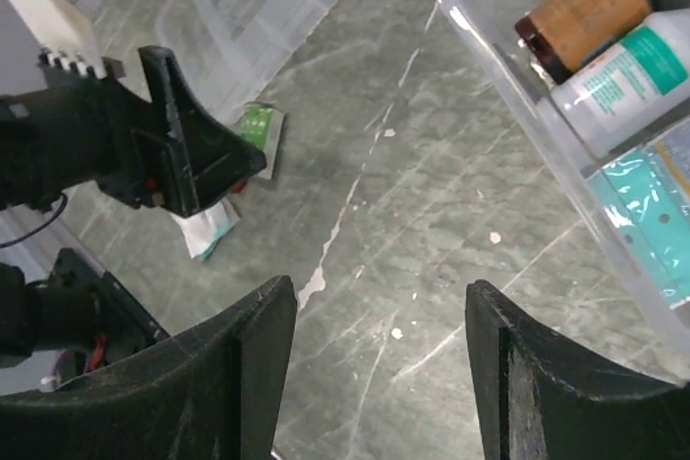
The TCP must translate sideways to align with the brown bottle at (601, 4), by 10.6 cm to the right.
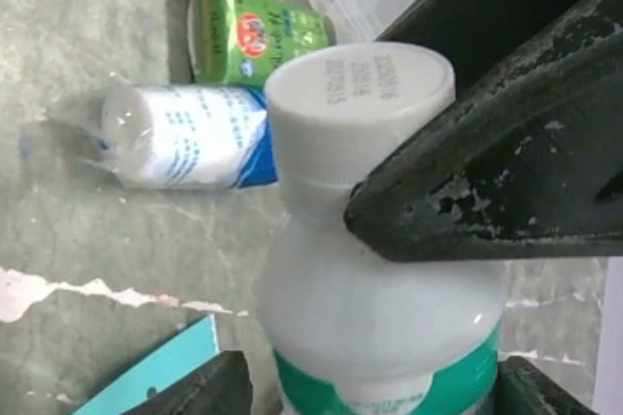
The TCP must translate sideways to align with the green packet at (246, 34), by 5.1 cm to the left.
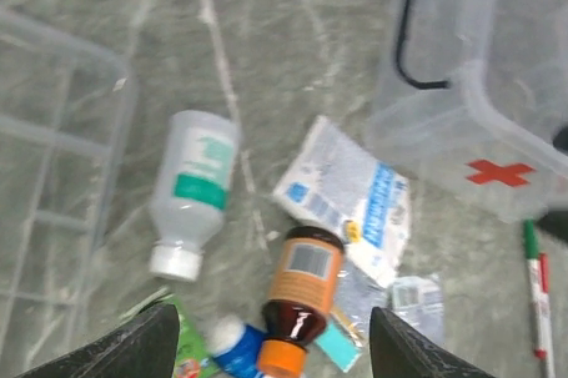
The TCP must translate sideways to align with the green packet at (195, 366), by 6.2 cm to the left.
